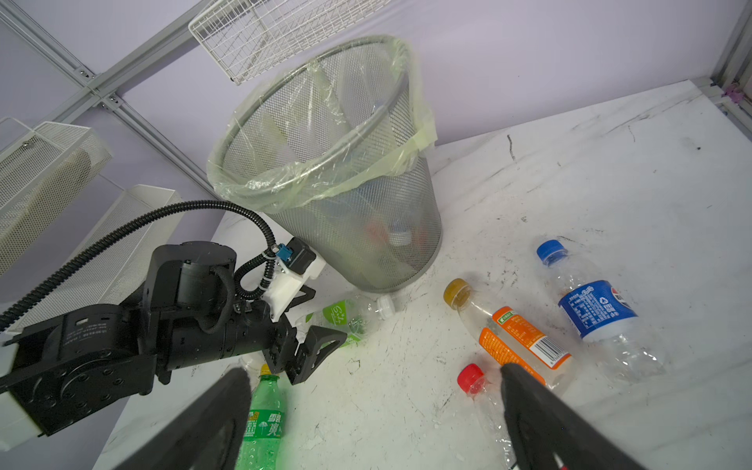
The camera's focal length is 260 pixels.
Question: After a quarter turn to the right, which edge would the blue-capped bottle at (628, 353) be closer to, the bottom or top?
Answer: bottom

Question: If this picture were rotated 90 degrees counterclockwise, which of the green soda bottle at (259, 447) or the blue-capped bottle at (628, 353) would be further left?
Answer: the blue-capped bottle

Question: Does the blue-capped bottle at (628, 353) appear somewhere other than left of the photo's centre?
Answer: yes

